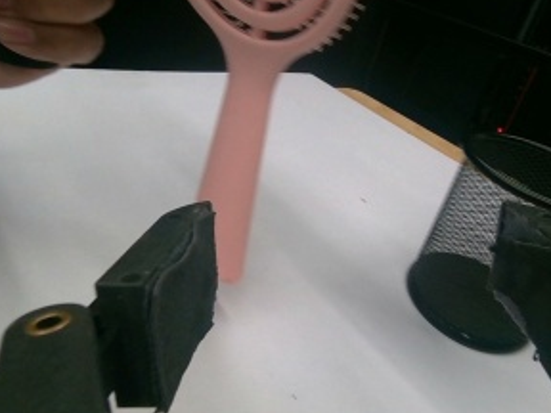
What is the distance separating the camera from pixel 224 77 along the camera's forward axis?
1.715ft

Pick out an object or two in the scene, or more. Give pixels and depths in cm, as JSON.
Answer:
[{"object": "handle", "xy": [242, 163], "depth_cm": 16.9}]

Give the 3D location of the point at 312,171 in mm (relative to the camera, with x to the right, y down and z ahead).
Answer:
(34, -31, 366)

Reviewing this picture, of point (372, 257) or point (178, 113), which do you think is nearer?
point (372, 257)

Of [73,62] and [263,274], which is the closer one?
[73,62]

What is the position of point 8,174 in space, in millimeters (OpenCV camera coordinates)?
(-165, -20, 277)

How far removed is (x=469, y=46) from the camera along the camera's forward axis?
1493 millimetres

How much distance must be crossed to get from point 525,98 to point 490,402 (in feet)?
5.84

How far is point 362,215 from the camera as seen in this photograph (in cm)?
31.9

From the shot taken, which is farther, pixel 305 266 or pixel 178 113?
pixel 178 113

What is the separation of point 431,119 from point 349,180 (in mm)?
1495

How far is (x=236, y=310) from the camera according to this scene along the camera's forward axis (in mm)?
218

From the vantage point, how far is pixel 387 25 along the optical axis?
1.41 m

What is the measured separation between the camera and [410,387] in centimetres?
19.6

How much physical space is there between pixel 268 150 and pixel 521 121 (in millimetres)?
1653

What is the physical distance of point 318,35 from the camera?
137mm

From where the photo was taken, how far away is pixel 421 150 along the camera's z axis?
46.6cm

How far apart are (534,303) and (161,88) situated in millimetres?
429
